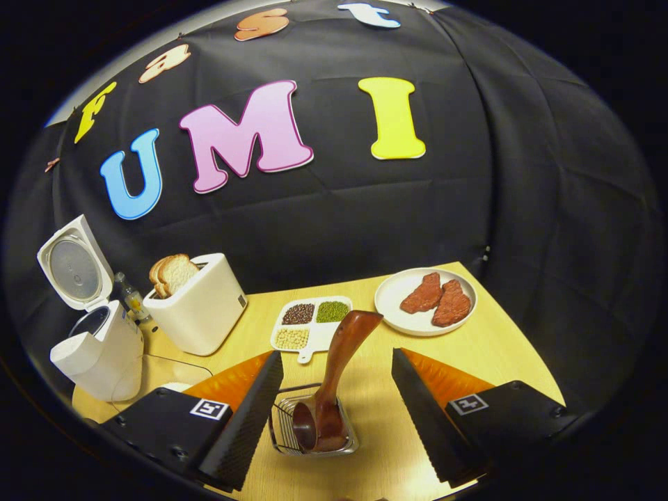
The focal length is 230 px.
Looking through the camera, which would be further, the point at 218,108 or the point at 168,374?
the point at 218,108

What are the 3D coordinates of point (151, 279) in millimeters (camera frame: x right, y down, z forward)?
(-368, 63, 329)

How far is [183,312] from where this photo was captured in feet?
1.042

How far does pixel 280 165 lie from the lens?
0.532 m

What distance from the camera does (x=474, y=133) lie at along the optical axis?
1.672 ft

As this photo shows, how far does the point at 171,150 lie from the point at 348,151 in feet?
1.733

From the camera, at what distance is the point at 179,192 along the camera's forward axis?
522 millimetres

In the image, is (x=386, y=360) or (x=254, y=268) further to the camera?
(x=254, y=268)

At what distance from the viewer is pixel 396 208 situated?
1.978ft

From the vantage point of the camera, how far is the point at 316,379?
0.285 meters

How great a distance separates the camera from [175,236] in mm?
575

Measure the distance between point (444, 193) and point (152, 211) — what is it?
0.924 metres

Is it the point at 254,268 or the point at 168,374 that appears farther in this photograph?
the point at 254,268

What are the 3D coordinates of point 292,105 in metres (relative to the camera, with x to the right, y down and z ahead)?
(-0.110, -0.437, 0.460)

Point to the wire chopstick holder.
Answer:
(287,430)

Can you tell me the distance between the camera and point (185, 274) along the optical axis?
0.383 meters

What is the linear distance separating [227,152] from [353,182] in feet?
1.191

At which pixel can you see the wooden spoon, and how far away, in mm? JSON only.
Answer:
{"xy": [333, 376], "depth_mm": 166}

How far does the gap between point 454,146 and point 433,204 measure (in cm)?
22.7
